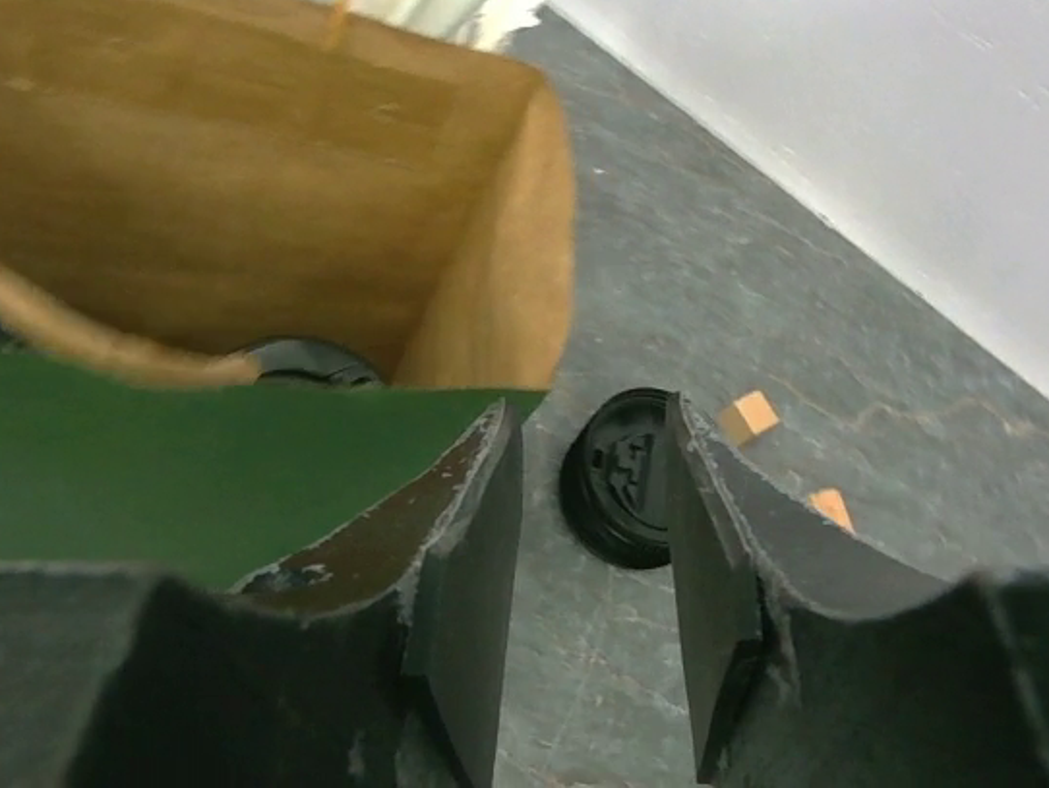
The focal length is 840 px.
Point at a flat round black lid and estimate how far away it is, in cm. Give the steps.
Location: (618, 479)
Edges: (613, 563), (617, 393)
Size in the image = √((617 - 613)² + (563 - 393)²) = 170 px
Real size ≈ 9.3 cm
Depth = focal length · real size / size in the image = 840 · 9.3 / 170 = 46.0 cm
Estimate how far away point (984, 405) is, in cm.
68.6
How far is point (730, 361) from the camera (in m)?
0.597
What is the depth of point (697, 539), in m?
0.115
